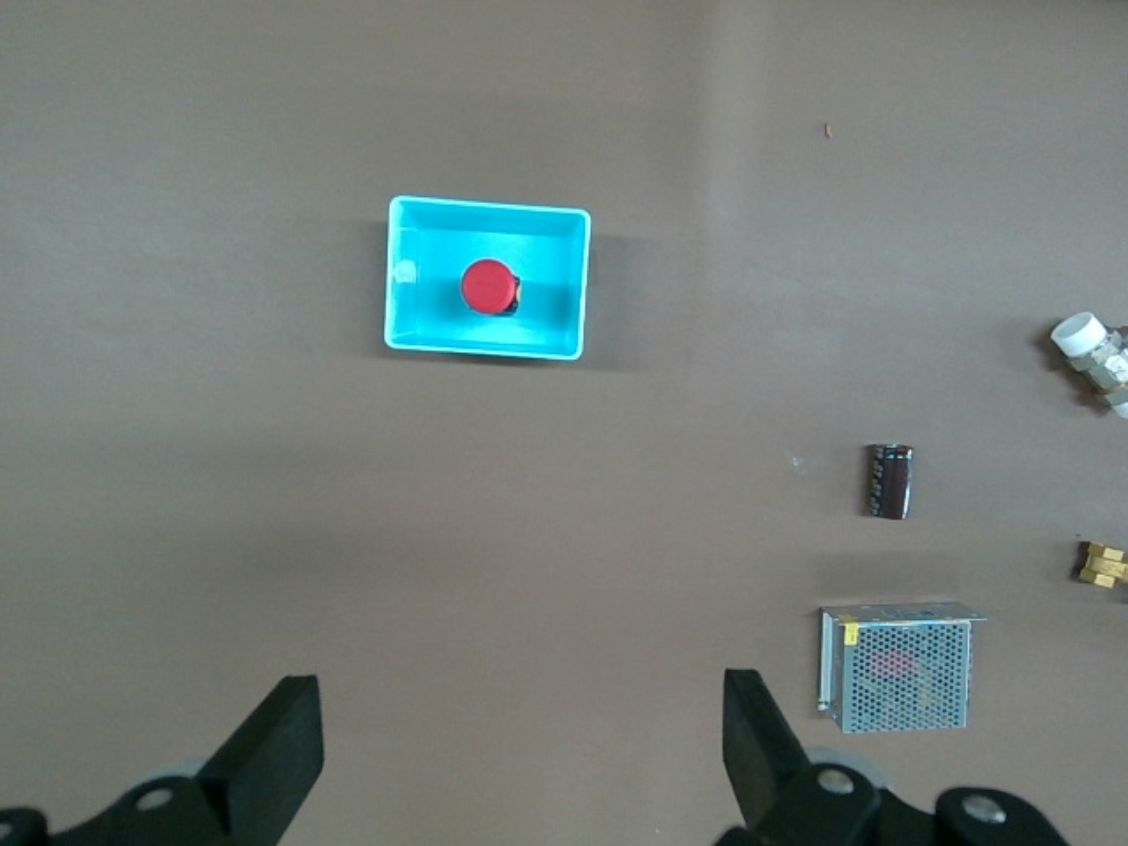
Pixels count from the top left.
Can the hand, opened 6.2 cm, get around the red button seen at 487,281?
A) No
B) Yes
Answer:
B)
